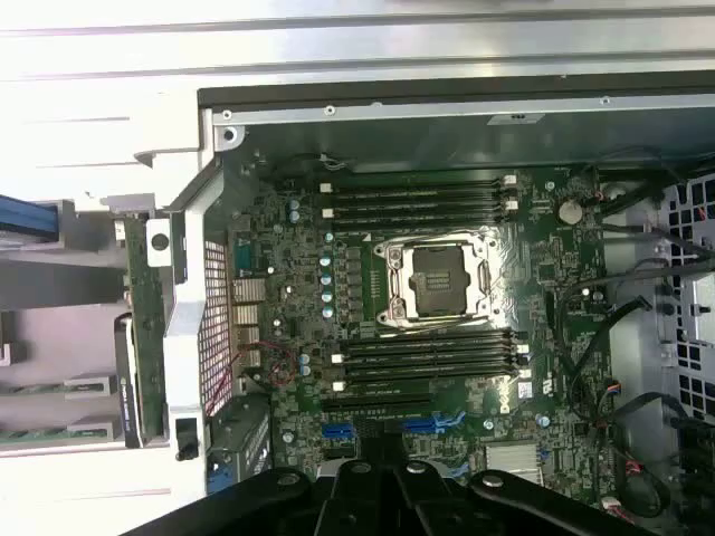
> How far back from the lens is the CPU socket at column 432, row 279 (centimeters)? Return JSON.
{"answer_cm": 35.9}
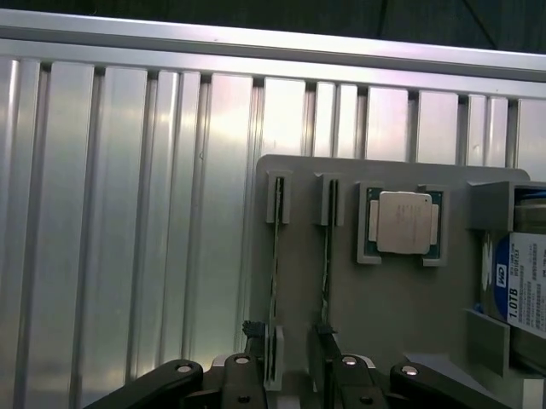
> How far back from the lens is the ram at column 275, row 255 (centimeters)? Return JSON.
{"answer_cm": 23.1}
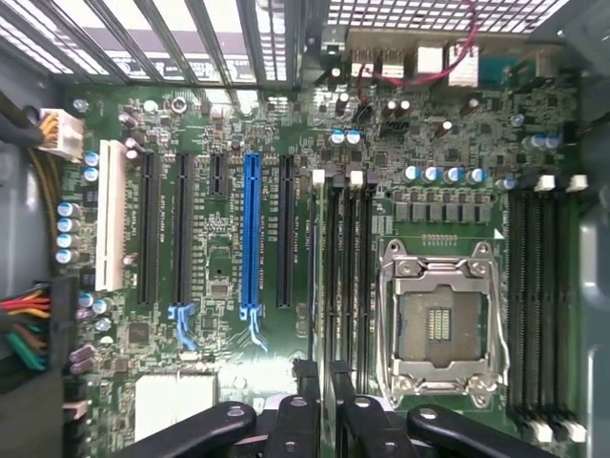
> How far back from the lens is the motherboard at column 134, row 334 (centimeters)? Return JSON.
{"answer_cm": 22.6}
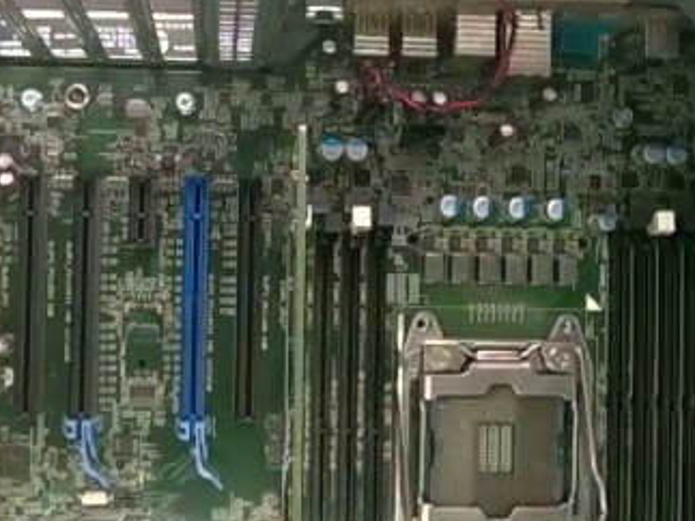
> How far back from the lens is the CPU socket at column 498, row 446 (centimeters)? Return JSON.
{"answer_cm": 32.9}
